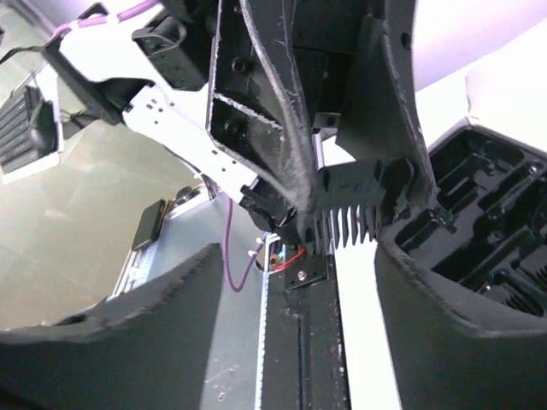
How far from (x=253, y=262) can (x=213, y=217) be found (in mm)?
223

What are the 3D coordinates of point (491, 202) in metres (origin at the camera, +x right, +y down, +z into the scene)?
(0.243, -0.002, 0.391)

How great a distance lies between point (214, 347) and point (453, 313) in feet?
1.853

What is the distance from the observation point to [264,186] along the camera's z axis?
51.8 cm

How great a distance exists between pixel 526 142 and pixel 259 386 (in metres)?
0.448

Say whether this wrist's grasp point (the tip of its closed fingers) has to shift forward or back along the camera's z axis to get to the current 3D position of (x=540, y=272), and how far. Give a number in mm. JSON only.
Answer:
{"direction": "forward", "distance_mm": 167}

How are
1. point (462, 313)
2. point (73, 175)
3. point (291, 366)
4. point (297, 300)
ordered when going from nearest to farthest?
point (462, 313)
point (291, 366)
point (297, 300)
point (73, 175)

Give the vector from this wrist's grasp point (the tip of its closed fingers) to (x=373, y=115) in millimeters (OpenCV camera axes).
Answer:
(35, -59, 16)

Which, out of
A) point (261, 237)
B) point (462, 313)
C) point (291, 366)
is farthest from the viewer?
point (261, 237)

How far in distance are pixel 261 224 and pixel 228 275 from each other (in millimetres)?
172

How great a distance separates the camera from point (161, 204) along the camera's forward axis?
1019 millimetres

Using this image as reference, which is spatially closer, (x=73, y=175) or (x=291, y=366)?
(x=291, y=366)

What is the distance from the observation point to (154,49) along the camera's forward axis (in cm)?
30.9

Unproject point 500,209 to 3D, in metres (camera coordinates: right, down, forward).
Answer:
(0.244, 0.005, 0.376)

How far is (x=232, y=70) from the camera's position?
17.7 centimetres

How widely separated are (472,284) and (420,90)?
511mm

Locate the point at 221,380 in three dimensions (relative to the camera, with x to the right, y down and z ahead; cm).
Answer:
(-7.4, 25.4, 53.5)

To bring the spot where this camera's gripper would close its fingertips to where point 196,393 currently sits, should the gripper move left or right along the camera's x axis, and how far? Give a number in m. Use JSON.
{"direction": "left", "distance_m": 0.033}

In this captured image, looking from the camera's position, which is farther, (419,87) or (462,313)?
(419,87)

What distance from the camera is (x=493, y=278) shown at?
0.339 metres

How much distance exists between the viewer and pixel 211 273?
0.126 metres

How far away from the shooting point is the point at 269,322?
54.6cm

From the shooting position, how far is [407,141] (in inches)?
6.19

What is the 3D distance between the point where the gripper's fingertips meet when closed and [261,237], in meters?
0.543

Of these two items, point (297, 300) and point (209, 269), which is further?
point (297, 300)

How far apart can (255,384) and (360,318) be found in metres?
0.170

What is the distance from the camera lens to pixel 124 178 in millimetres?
1371
